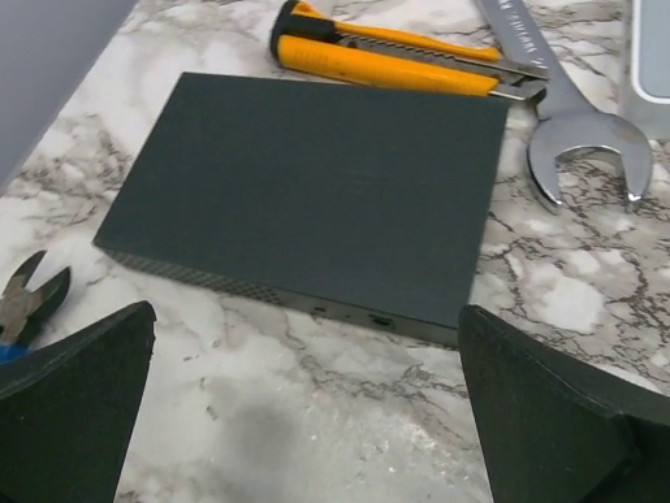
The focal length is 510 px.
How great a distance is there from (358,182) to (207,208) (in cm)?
6.4

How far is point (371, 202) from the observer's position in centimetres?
19.8

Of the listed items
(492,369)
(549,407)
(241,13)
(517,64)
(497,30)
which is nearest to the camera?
(549,407)

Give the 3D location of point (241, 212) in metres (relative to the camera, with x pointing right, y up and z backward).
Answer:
(-0.039, 0.016, -0.210)

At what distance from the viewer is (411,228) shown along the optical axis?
0.190 m

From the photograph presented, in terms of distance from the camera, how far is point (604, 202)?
8.07 inches

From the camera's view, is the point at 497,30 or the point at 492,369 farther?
the point at 497,30

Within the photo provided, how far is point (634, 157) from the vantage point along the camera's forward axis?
202 mm

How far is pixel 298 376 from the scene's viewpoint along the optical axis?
20.1 centimetres

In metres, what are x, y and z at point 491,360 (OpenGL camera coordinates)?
(0.037, -0.026, -0.121)

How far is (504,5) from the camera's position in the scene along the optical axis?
253mm

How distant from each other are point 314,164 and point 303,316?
0.207ft

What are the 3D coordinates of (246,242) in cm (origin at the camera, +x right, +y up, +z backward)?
(-3.5, 0.4, -20.3)

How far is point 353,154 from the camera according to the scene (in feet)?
0.687

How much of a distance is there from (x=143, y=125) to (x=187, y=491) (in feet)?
0.625

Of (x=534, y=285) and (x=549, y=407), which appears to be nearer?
(x=549, y=407)

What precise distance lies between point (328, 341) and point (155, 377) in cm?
7.6

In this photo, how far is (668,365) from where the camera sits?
0.573ft

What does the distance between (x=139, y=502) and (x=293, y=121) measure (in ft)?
0.544

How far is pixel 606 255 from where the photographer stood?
19.5 cm

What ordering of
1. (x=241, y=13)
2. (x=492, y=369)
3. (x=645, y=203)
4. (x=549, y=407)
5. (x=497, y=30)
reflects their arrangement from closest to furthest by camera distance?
(x=549, y=407) → (x=492, y=369) → (x=645, y=203) → (x=497, y=30) → (x=241, y=13)

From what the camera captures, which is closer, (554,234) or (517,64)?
(554,234)

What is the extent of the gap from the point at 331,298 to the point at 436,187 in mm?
58
